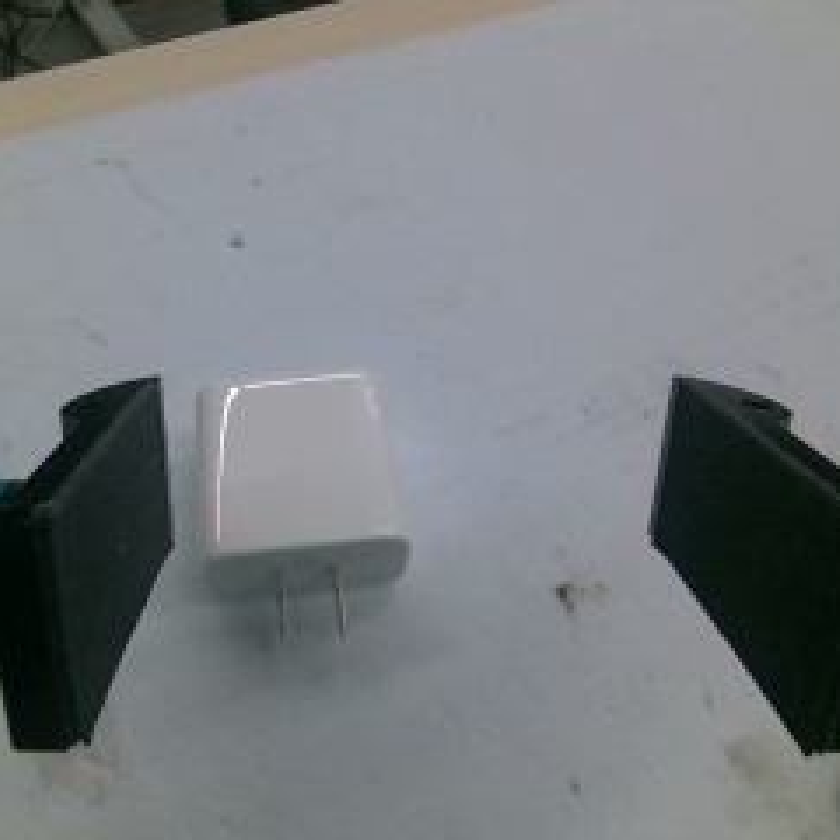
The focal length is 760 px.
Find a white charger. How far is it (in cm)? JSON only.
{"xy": [302, 498], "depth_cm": 17.1}
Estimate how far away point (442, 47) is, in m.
0.337
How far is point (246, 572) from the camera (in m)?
0.169
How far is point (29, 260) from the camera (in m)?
0.255
